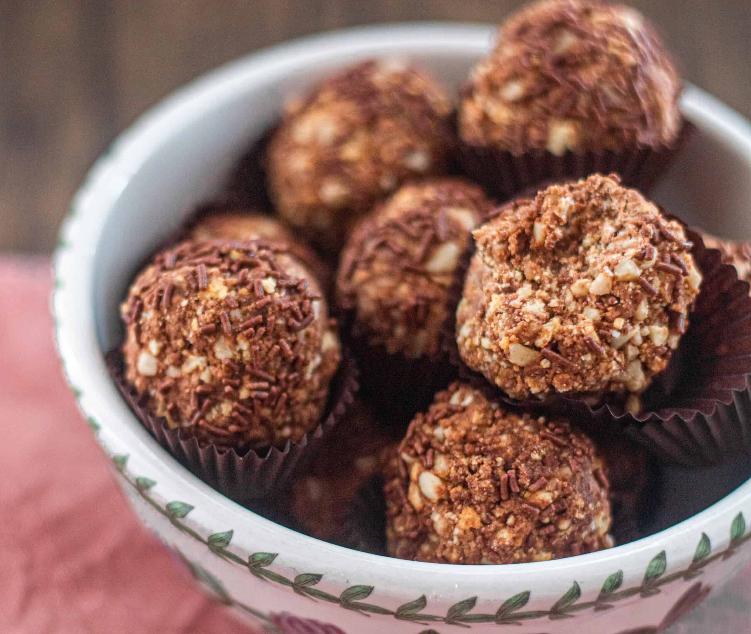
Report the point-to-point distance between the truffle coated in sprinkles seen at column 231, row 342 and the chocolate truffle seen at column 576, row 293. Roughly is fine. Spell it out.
Fifty-two millimetres

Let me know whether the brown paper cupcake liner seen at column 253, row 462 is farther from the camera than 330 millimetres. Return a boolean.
False

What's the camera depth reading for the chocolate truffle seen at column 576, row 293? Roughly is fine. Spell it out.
One hundred eighty-five millimetres

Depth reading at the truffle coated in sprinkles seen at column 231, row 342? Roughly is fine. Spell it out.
One hundred ninety-two millimetres

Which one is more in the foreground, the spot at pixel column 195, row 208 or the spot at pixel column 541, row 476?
The spot at pixel column 541, row 476

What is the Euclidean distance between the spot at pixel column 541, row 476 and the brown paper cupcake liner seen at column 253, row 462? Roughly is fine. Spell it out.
Forty-four millimetres

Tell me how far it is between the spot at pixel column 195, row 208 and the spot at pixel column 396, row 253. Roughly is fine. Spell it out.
Fifty-four millimetres

